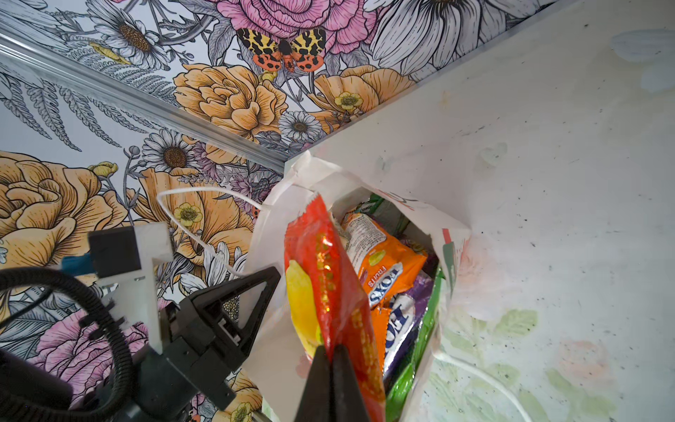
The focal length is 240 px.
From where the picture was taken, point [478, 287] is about 13 in away.
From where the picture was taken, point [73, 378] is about 18 in away.
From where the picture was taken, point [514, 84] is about 14 in away.
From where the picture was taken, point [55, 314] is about 18 in away.
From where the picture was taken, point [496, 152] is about 14 in away.
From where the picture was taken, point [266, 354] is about 10 in away.
